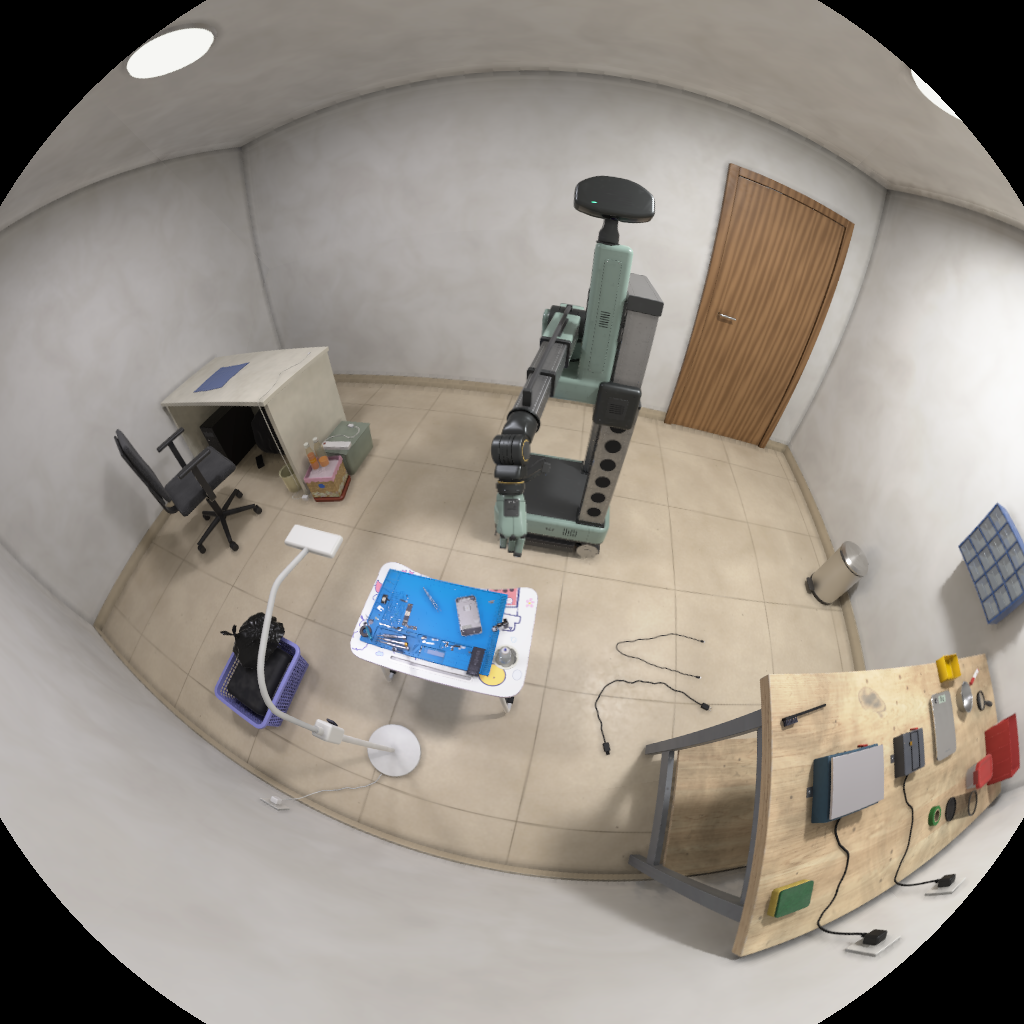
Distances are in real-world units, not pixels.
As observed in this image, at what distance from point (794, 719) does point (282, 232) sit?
3.98 m

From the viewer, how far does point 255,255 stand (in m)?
2.03

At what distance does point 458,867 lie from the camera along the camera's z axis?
0.80m

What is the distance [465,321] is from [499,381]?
576mm

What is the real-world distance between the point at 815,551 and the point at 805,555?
13.9 cm

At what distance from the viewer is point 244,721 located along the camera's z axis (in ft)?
3.79

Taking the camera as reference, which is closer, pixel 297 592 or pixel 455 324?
pixel 297 592

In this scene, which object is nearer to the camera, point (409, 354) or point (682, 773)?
point (682, 773)

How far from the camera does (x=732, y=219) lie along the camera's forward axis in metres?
1.41

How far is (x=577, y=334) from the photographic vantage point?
3.711 ft

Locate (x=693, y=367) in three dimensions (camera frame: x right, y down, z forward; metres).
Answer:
(1.352, -1.077, 2.297)

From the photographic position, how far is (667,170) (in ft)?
4.33

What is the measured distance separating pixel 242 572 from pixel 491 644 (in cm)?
163.1

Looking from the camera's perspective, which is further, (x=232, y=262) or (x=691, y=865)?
(x=232, y=262)

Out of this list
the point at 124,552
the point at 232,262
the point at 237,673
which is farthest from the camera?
the point at 232,262

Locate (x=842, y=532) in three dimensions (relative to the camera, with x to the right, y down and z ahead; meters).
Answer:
(2.264, 0.140, 1.724)

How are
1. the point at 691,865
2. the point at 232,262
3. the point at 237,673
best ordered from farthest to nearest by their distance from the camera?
the point at 232,262
the point at 237,673
the point at 691,865

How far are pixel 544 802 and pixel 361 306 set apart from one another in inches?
134.31

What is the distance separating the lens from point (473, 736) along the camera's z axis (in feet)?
4.14

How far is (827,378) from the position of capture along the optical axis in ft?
6.32

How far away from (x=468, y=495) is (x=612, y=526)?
33.83 inches

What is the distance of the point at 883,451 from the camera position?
1.35 metres

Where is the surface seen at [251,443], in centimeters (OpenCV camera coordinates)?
(-215.4, -56.6, 239.5)
